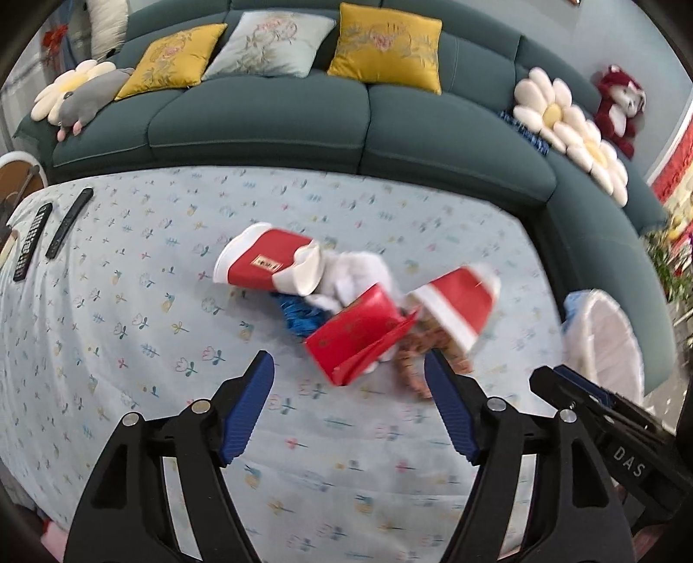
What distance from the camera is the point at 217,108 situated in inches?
23.62

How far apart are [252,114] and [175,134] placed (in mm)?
260

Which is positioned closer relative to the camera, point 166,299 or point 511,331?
point 166,299

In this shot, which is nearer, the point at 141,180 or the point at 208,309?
the point at 208,309

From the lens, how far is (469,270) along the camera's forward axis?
0.865 ft

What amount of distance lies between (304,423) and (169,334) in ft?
0.523

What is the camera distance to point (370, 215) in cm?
34.3

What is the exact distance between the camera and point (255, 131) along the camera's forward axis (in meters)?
0.624

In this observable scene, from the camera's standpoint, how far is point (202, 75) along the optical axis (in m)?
0.692

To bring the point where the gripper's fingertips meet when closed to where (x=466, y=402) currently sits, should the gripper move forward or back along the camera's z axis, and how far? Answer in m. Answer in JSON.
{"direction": "back", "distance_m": 0.052}

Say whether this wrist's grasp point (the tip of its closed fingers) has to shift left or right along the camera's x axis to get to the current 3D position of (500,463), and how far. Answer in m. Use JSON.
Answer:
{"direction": "right", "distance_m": 0.041}

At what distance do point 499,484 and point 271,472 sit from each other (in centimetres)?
19.9

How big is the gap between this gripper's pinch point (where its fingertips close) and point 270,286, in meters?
0.117

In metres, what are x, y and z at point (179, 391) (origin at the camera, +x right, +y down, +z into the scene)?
(-0.156, 0.102, 0.197)

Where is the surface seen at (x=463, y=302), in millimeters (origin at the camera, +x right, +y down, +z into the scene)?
(117, 22, 251)

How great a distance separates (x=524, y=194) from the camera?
72.9cm

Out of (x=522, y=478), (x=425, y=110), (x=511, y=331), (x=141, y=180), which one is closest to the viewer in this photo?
(x=522, y=478)

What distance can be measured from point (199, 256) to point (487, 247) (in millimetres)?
384

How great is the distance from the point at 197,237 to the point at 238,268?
0.111 meters

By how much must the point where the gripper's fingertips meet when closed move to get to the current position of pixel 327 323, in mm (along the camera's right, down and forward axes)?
(-16, 0, 88)

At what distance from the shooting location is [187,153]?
2.113ft

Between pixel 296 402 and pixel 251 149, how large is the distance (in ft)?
2.272

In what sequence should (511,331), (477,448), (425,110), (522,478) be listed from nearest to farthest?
(477,448)
(522,478)
(511,331)
(425,110)

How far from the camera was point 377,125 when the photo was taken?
2.123 feet

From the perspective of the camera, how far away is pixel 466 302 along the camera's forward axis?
9.93 inches

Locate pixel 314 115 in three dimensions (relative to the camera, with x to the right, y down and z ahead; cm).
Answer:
(-9.0, -45.6, 62.8)
